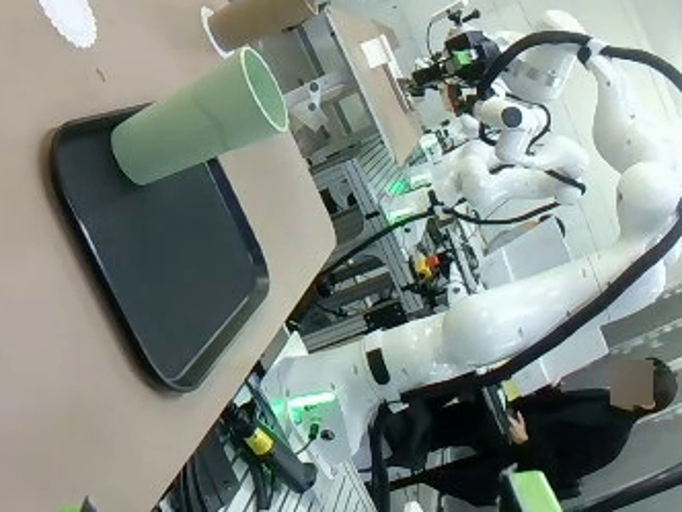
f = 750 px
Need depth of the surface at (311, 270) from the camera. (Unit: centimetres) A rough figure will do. 111 cm
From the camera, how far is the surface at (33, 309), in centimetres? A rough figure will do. 50 cm
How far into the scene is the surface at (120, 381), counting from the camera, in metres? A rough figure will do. 0.57 m
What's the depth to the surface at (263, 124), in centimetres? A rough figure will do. 64 cm
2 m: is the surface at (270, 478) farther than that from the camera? No
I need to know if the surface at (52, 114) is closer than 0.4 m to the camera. No
